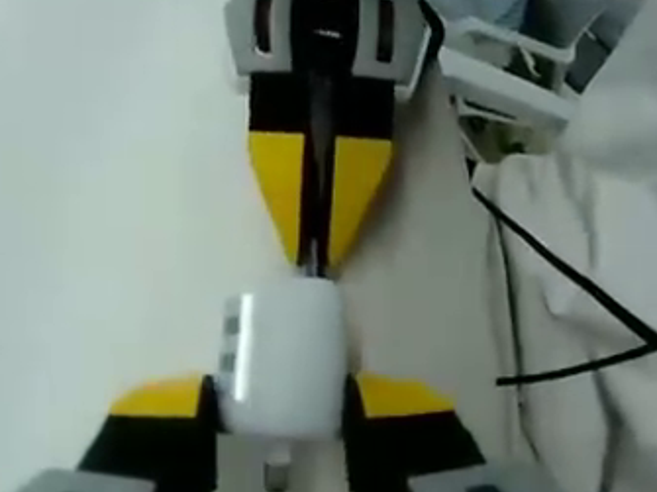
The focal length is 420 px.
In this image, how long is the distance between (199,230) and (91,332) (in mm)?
60

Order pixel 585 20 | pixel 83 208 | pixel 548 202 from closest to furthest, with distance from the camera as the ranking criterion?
pixel 83 208 → pixel 548 202 → pixel 585 20

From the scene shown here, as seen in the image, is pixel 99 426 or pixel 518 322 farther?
pixel 518 322

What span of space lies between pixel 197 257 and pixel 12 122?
13.4 cm

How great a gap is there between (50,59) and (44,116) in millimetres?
55

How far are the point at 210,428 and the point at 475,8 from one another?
859 millimetres

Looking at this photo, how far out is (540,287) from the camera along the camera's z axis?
0.27m

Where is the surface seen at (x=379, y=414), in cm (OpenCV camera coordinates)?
(1.3, 4.0, 9.2)

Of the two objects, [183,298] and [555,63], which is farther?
[555,63]

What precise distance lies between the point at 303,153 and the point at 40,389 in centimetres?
13.1

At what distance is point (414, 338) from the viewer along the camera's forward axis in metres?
0.16

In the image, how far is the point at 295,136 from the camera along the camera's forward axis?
0.14 m

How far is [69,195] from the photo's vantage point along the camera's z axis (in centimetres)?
15.5

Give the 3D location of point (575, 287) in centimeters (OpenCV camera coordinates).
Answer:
(16.9, 3.4, 24.5)

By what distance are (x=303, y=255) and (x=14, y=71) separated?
8.35 inches

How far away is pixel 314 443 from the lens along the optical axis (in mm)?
130

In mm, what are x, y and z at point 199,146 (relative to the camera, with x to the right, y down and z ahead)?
(-60, -46, 182)

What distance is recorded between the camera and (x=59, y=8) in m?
0.22

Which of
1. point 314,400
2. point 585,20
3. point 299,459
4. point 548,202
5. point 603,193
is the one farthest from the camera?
point 585,20

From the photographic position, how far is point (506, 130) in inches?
45.53

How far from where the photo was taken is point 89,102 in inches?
7.15

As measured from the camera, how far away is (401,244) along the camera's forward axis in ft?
0.58

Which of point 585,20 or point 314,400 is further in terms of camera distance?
point 585,20
